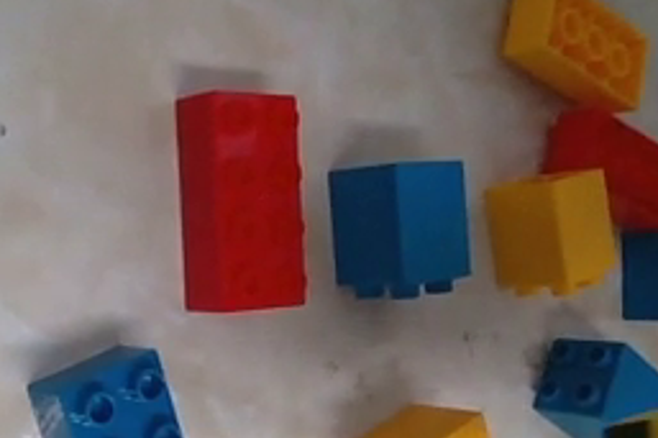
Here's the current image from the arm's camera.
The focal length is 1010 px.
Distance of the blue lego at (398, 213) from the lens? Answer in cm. ~31.2 cm.
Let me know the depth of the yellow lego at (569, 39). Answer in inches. ~14.9 in.
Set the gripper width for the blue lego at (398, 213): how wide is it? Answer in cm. ~4.3 cm.
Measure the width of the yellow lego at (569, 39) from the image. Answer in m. ~0.037 m.
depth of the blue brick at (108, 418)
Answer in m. ~0.260 m.
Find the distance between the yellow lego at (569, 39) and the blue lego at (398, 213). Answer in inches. ~4.8 in.
